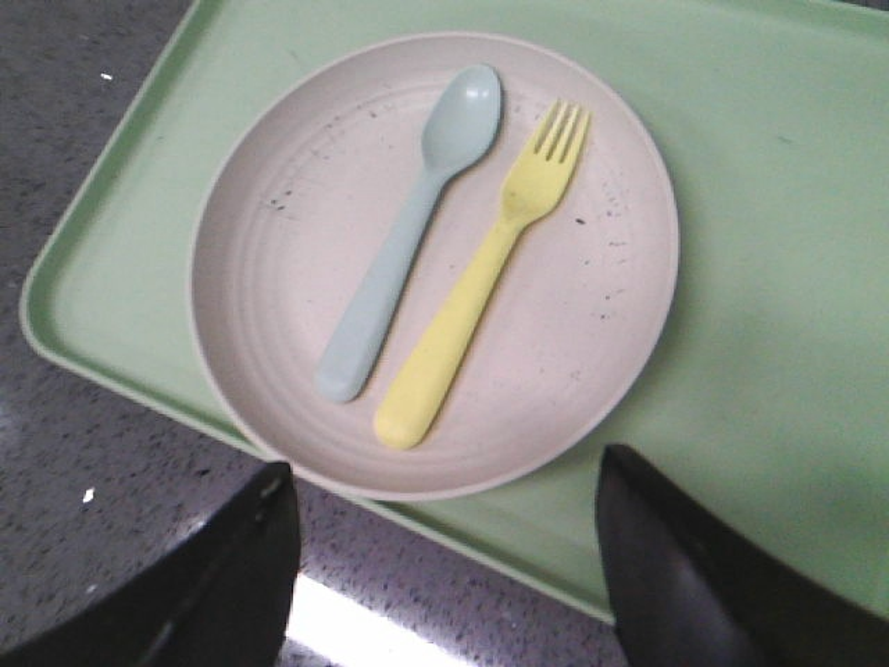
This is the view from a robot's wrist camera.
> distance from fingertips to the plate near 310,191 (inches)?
9.2
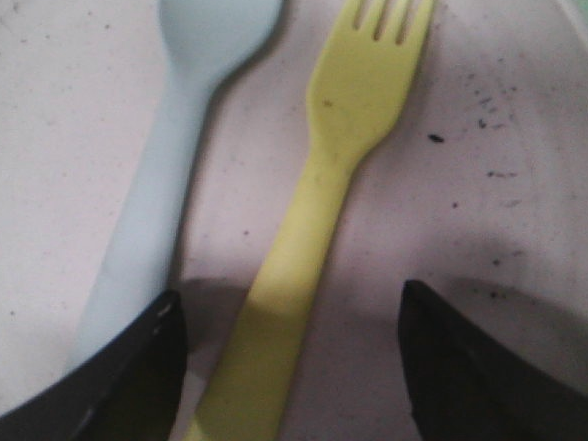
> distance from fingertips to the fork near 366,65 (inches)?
2.6
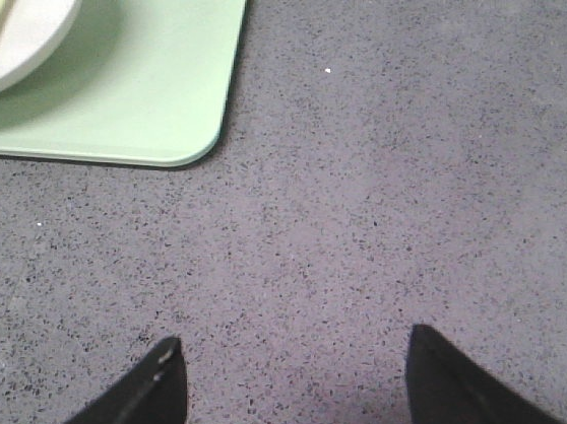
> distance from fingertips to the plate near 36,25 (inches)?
16.2
